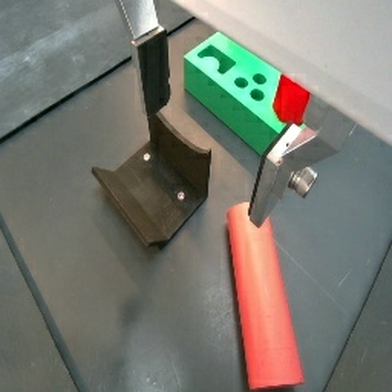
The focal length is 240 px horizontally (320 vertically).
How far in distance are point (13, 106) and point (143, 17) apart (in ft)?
1.163

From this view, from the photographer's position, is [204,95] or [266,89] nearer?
[266,89]

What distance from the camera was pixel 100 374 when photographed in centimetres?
24.9

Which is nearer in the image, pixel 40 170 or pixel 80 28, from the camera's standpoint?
pixel 40 170

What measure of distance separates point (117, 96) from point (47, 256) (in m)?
0.242

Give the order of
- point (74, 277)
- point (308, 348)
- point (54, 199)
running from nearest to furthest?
point (308, 348), point (74, 277), point (54, 199)

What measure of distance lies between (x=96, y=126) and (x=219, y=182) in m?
0.222

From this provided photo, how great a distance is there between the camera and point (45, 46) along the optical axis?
41.0cm

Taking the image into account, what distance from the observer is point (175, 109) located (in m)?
0.426

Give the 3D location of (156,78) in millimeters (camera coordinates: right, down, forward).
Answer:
(-25, -64, 173)

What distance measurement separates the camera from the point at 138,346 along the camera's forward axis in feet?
0.856

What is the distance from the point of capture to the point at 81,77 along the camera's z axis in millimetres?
438

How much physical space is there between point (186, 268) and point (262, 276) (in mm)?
93

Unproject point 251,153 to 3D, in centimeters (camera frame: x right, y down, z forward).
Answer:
(9.6, -5.0, 38.1)

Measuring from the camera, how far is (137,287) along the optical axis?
289 mm

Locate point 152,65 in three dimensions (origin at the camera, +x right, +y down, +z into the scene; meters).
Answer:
(-0.027, -0.069, 0.167)

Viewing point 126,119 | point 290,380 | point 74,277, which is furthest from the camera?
point 126,119

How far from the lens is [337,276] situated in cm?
29.6

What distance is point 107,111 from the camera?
423 mm

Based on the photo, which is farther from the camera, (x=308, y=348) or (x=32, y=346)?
(x=308, y=348)

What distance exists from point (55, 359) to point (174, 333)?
0.401ft

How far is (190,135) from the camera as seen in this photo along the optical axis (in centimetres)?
39.8

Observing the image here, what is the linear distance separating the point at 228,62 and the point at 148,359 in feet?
1.192
